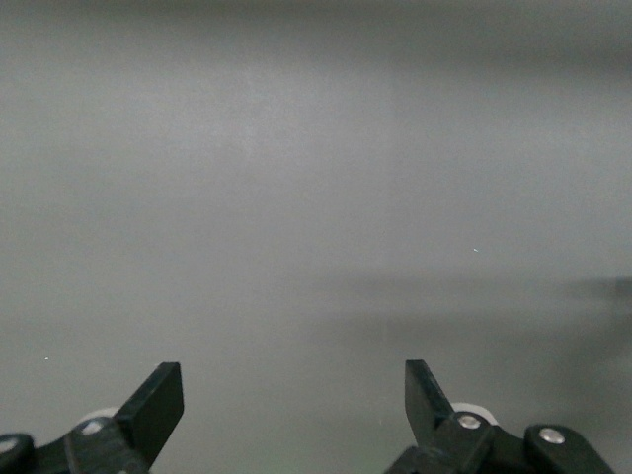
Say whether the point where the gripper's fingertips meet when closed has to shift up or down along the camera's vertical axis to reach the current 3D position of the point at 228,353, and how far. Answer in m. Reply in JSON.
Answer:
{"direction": "down", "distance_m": 0.123}

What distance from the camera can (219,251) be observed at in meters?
0.60

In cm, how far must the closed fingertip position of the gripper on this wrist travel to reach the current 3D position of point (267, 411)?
53.9

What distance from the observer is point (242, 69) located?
561mm

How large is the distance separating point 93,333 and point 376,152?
54.7 centimetres

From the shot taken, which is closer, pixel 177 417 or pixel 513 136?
pixel 177 417

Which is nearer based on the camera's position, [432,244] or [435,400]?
[435,400]

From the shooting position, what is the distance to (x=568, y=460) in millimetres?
88

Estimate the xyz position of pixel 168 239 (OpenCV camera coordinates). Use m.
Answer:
(-0.238, -0.003, 0.604)

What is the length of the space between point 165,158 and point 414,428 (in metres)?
0.56

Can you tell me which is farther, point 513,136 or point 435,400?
point 513,136

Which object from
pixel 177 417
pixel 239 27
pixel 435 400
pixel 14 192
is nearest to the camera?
pixel 435 400

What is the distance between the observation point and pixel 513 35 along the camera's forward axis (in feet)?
1.79

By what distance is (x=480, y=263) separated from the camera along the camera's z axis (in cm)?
59.9

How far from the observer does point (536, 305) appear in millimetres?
608

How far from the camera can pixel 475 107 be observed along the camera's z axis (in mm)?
562

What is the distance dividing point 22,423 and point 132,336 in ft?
0.86

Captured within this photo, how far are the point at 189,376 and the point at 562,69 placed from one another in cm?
75.0

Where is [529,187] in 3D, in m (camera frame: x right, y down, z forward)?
(0.320, -0.082, 0.578)

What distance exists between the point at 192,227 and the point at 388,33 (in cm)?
41.3

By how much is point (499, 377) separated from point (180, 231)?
0.57 m

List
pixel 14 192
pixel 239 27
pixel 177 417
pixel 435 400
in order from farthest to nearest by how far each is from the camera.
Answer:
pixel 14 192 → pixel 239 27 → pixel 177 417 → pixel 435 400

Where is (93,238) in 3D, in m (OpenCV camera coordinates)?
(-0.360, -0.004, 0.606)

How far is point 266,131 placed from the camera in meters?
0.57

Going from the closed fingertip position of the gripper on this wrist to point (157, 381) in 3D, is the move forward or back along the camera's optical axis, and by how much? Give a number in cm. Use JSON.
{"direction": "back", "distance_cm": 3.3}

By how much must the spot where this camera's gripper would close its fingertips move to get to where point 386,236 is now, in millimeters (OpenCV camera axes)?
(115, -70, 431)

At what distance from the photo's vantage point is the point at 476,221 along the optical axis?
58.9 centimetres
